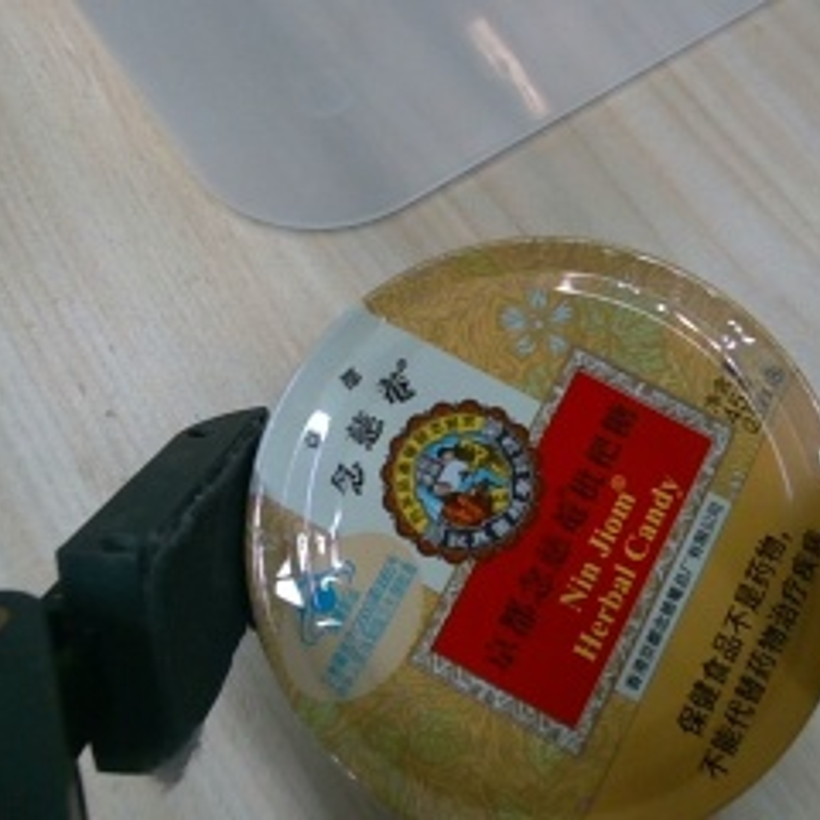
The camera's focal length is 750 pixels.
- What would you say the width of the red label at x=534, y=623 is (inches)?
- 0.5 inches
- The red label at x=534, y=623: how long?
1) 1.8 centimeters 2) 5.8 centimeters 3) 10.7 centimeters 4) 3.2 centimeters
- 4
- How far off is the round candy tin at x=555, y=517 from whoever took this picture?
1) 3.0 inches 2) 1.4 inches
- 1
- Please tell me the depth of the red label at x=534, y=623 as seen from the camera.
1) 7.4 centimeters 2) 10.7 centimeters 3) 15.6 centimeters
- 1
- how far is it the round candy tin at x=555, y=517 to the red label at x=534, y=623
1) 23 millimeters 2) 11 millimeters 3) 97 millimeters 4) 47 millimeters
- 2
